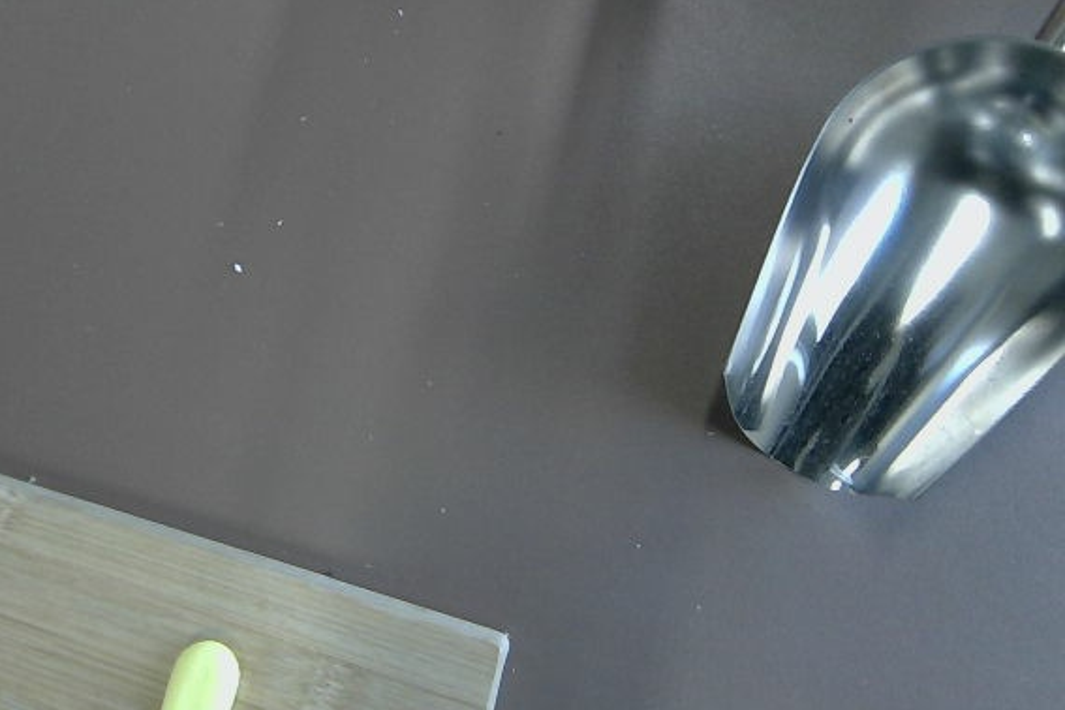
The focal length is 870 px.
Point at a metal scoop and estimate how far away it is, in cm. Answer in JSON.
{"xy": [904, 318], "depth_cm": 27.3}
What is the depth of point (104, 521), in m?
0.31
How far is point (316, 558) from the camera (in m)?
0.31
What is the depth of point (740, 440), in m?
0.29
